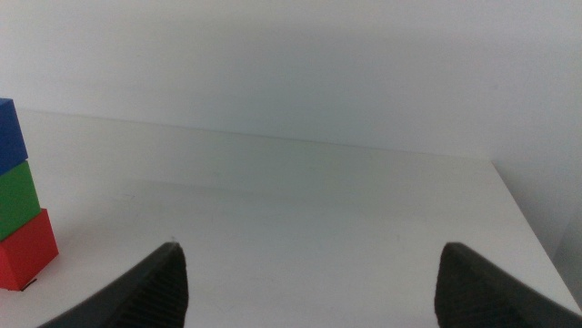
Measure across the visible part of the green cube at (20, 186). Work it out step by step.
Real size ≈ 5.1 cm
Endpoints: (20, 164), (20, 226)
Size in the image = 226 - 164 = 62 px
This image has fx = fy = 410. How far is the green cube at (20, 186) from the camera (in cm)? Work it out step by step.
Depth = focal length * real size / size in the image = 410 * 5.1 / 62 = 33.7 cm
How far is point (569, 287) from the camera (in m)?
0.63
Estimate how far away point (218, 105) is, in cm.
65.5
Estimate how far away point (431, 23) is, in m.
0.56
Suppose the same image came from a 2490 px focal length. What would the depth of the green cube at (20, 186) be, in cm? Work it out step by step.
Depth = focal length * real size / size in the image = 2490 * 5.1 / 62 = 204.8 cm
